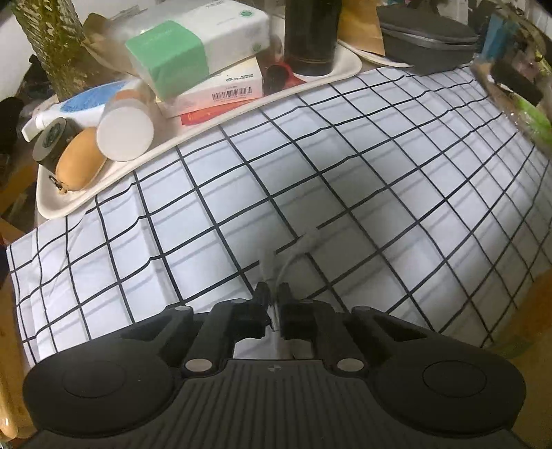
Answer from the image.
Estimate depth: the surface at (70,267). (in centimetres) Around 17.3cm.
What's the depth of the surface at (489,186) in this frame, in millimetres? Looks like 201mm.
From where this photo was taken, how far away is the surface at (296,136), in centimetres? Roughly 22.6cm.
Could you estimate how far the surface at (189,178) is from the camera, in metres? The surface at (189,178) sits about 0.208m away.
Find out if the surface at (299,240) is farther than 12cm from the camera yes
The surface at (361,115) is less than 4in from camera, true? no
